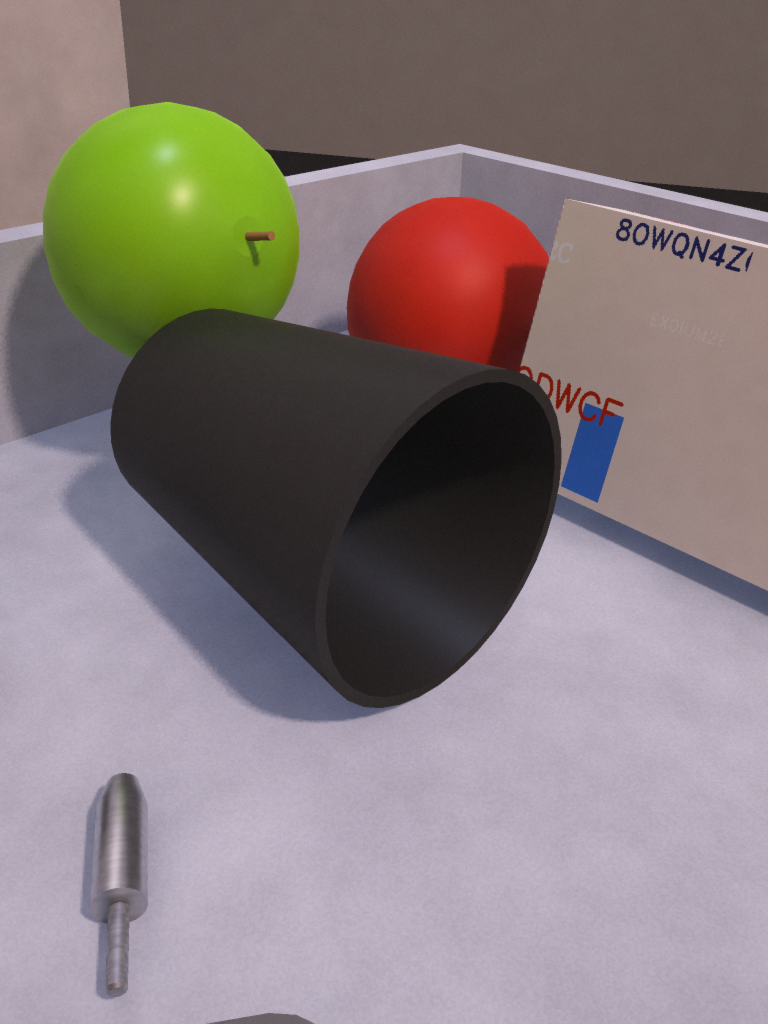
1. Compute the depth of the plug located at column 119, row 871 in camera coordinates.
19.0 centimetres
2. Along the viewing direction, how far away is the cup located at column 297, row 465?
20.9 centimetres
3. How far away from the viewer does point column 704, row 930 sit?
19.6 centimetres
4. What's the distance from my viewpoint to point column 476, row 710?
24.7 centimetres
5. Estimate the distance between the camera and point column 434, row 220.
34.6 centimetres
6. What's the distance to point column 392, row 713 from the camera position?
24.5 centimetres
7. Point column 289, row 364 closer than point column 750, row 924? Answer yes or no.
no
8. How far would I have to move to get from the cup located at column 297, row 465 to the plug located at column 119, row 871 in a straight line?
8.9 centimetres
